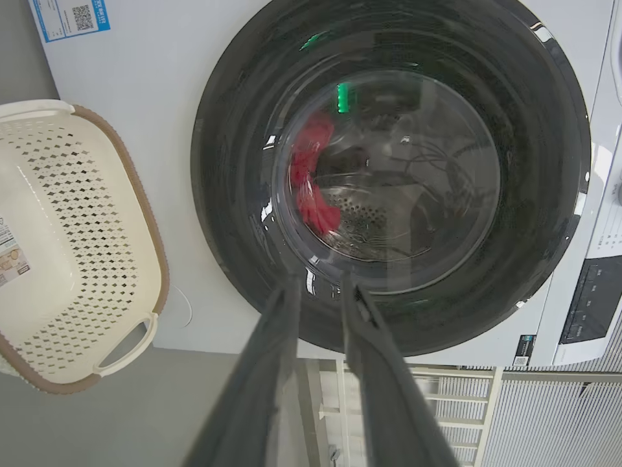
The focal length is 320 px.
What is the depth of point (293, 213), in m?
0.464
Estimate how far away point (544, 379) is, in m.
1.432
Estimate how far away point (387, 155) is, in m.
0.434
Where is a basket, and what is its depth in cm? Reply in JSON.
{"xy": [135, 194], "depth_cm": 41.2}
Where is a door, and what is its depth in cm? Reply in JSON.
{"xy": [227, 161], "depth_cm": 36.5}
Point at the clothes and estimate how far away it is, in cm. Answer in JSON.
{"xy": [306, 187], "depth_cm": 47.6}
